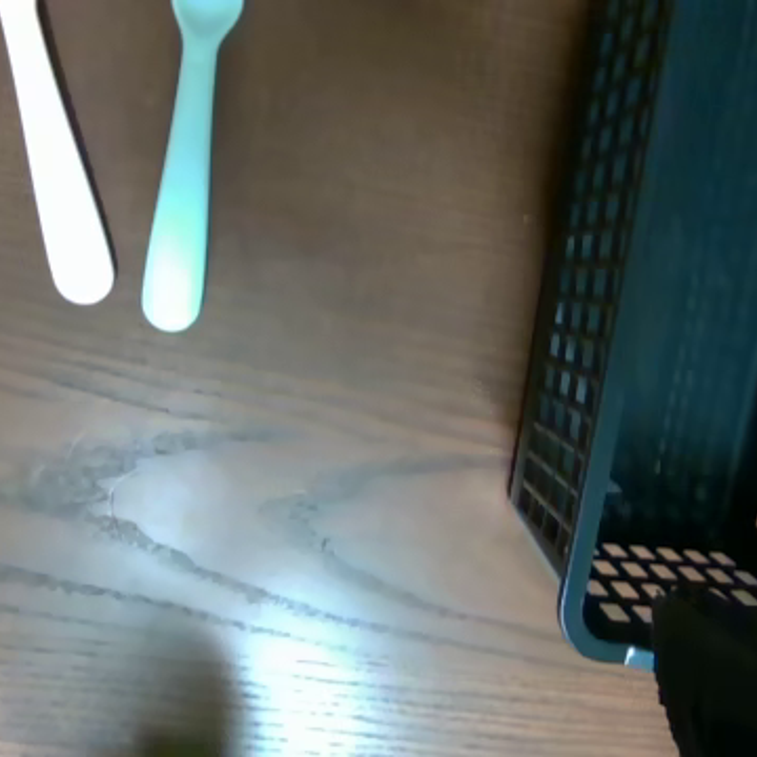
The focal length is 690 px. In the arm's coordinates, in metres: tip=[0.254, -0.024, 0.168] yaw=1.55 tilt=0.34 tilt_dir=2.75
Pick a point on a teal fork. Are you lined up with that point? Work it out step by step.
Teal fork: pixel (183, 171)
Spot straight below the gripper: (267, 401)
Offset right in the image ≈ -0.032 m
Offset up in the image ≈ 0.087 m
Image right, in the arm's axes = (cos(yaw), sin(yaw)) = (cos(1.55), sin(1.55)) = (0.021, 1.000)
Image up, in the arm's axes = (-sin(yaw), cos(yaw)) = (-1.000, 0.021)
Move = offset right · image right + offset up · image up = -0.032 · (0.021, 1.000) + 0.087 · (-1.000, 0.021) = (-0.088, -0.030) m
Target = tip + move = (0.254, -0.024) + (-0.088, -0.030) = (0.166, -0.054) m
Length of the move = √((-0.088)² + (-0.030)²) = 0.093 m
Lined up (within 0.02 m)? 0.093 ≥ 0.02, so no
